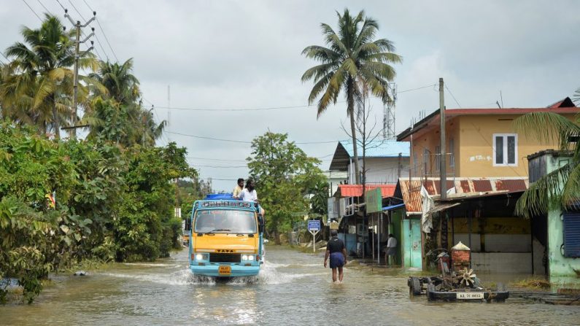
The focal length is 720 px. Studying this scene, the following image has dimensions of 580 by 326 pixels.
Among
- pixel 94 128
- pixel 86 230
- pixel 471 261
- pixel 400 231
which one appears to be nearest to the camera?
pixel 86 230

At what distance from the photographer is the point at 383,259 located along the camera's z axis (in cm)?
3659

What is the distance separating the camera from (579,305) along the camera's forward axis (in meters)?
15.3

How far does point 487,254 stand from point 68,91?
23869 millimetres

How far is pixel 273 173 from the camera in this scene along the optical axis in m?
73.1

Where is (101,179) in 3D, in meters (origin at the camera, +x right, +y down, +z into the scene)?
(-5.68, 0.50, 21.70)

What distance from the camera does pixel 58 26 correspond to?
124 feet

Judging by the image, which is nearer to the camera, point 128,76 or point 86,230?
point 86,230

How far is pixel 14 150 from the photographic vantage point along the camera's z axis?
1499cm

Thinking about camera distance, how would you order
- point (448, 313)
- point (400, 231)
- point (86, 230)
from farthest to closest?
point (400, 231) → point (86, 230) → point (448, 313)

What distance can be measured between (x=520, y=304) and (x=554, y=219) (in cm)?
582

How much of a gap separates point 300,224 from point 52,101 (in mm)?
37169

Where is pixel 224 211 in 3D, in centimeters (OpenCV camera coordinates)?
(-198, 145, 2181)

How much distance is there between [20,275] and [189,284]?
735 cm

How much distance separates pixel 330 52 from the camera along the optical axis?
4491cm

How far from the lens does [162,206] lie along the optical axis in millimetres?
36250

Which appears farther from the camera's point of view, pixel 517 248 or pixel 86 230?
pixel 517 248

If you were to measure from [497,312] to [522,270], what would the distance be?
1170cm

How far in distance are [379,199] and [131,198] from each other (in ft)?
39.4

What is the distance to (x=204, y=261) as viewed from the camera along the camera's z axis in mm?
20453

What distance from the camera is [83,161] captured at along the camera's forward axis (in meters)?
21.7

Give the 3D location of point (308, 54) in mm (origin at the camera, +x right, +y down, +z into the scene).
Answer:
(1181, -6771, 44969)

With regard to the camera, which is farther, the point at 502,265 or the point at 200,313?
the point at 502,265
